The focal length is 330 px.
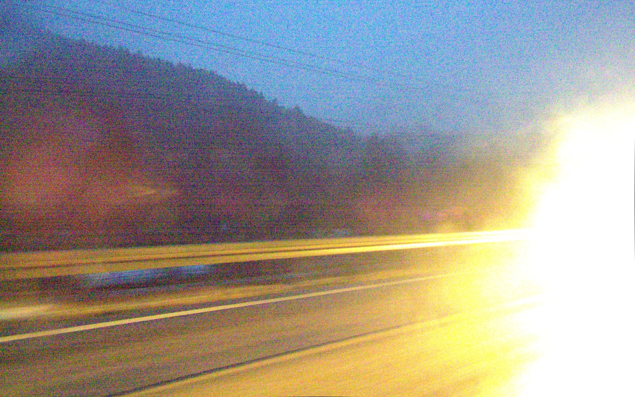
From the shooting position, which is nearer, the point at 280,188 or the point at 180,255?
the point at 180,255

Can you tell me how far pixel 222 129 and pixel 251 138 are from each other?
5.68ft

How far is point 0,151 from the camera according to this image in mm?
15166

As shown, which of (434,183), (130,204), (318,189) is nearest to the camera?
(130,204)

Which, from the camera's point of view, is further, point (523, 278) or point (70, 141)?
point (70, 141)

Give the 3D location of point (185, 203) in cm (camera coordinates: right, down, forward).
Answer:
(-779, 17, 1891)

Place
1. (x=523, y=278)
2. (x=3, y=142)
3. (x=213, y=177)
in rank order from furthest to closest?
(x=213, y=177) → (x=3, y=142) → (x=523, y=278)

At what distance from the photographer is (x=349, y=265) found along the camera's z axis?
16.3 metres

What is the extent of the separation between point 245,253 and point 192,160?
14249mm

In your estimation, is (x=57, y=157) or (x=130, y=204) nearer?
(x=57, y=157)

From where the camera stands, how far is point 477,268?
7.44 metres

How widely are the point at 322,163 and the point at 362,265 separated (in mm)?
23479

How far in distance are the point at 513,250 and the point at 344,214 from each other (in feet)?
39.0

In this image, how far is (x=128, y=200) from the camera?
52.8 ft

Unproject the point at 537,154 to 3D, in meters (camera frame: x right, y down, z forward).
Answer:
(11.77, -2.40, 17.65)

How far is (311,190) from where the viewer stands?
1592 inches

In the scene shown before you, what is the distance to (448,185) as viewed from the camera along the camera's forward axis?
1327 inches

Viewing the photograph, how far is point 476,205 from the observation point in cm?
2940

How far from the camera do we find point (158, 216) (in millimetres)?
17361

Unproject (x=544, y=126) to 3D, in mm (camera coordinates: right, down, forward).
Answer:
(12018, -3813, 17461)

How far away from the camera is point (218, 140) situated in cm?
1924

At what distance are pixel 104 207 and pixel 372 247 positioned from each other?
1559 centimetres

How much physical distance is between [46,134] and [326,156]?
28214mm
